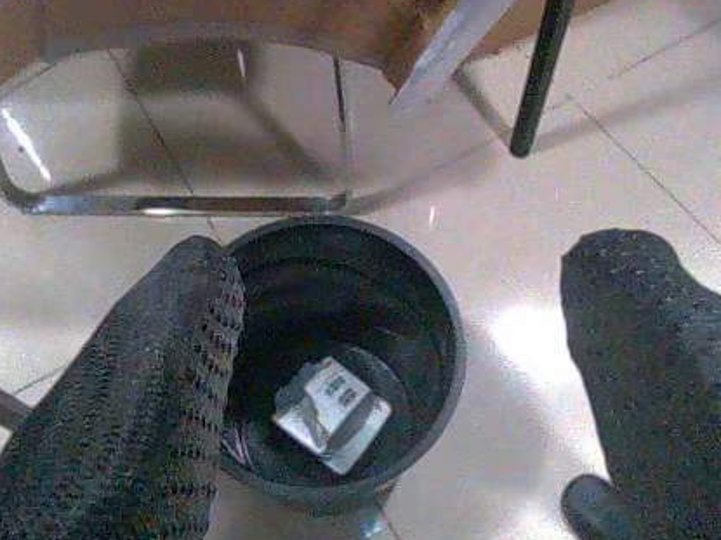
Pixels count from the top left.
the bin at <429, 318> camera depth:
67.4cm.
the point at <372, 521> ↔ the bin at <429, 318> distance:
25.9cm.
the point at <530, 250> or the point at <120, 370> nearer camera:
The point at <120, 370>.
